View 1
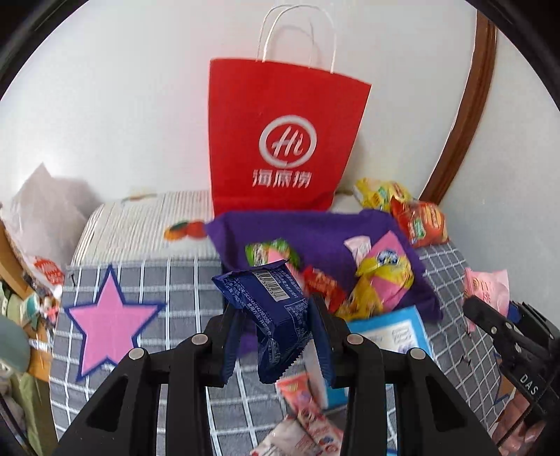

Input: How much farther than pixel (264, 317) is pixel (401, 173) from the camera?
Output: 44.1 centimeters
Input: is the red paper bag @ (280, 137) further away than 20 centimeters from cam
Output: Yes
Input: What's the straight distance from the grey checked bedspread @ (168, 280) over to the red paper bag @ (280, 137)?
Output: 25.8 centimeters
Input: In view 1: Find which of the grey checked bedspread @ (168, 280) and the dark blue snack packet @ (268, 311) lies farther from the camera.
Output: The grey checked bedspread
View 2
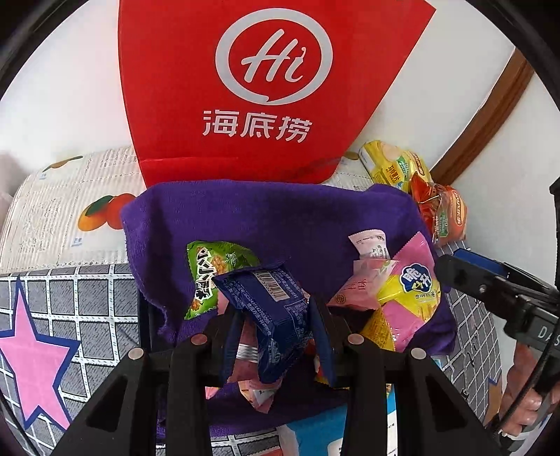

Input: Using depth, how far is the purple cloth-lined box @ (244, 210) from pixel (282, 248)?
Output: 5.3 centimeters
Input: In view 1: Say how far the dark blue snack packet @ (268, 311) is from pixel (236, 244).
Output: 24.3 centimeters
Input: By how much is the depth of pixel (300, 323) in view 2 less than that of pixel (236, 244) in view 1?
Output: 22.7 centimeters
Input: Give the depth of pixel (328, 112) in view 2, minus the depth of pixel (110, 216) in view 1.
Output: -18.0 centimeters
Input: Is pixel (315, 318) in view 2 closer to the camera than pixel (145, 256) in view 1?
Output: Yes
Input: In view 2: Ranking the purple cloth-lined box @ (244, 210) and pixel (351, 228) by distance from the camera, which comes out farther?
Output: Pixel (351, 228)
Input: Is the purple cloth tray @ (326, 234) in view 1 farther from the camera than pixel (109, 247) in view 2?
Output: Yes
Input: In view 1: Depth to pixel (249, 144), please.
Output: 27.7 centimeters
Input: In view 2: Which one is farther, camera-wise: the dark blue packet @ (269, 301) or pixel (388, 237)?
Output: Pixel (388, 237)
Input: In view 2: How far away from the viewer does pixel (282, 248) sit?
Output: 21.2 centimeters
